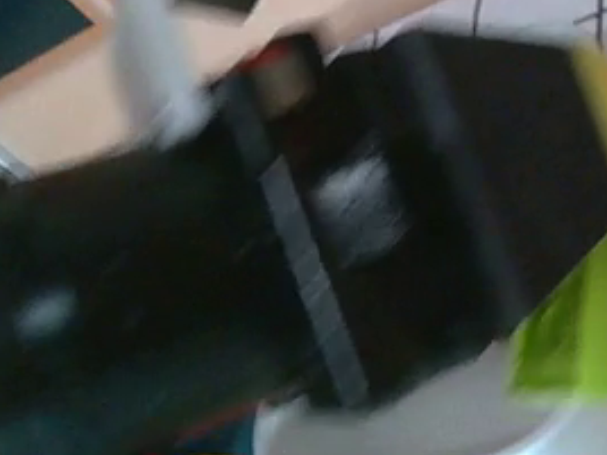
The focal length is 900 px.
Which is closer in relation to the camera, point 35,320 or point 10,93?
point 35,320

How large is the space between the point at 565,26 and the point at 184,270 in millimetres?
441

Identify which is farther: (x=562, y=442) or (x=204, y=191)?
(x=562, y=442)

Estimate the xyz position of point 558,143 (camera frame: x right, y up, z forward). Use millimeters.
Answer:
(49, 16, 169)

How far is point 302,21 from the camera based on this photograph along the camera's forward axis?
732mm

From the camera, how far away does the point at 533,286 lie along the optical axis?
0.161m

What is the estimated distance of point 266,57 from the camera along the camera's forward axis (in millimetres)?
156

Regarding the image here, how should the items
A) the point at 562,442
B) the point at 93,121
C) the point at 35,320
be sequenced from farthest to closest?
the point at 93,121, the point at 562,442, the point at 35,320

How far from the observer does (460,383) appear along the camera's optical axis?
0.413 m

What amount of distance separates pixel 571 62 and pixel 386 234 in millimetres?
55

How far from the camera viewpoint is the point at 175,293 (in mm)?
154

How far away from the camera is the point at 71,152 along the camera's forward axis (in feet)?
3.094

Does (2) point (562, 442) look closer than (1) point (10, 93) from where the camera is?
Yes

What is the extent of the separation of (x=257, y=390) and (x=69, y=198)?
46mm

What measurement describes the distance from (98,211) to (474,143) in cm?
6.6

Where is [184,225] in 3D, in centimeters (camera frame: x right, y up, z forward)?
(-1.9, 0.1, 15.7)

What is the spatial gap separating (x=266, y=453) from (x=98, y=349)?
0.239 m

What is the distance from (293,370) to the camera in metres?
0.166

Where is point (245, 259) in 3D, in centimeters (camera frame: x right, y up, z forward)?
(-0.9, -0.5, 15.8)

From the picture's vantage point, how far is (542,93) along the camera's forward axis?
0.169 meters

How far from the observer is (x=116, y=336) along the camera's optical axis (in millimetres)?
151

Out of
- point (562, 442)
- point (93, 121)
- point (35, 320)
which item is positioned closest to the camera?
point (35, 320)
